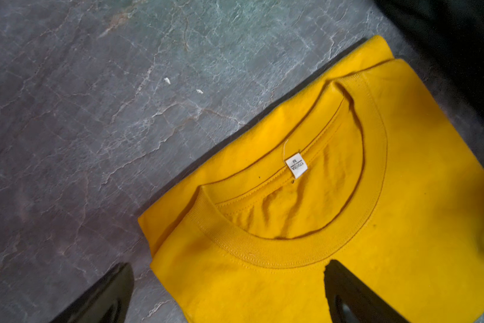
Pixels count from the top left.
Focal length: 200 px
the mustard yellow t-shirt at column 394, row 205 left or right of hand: right
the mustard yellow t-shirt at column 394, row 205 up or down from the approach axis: down
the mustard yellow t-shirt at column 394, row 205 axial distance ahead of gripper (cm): 7.2
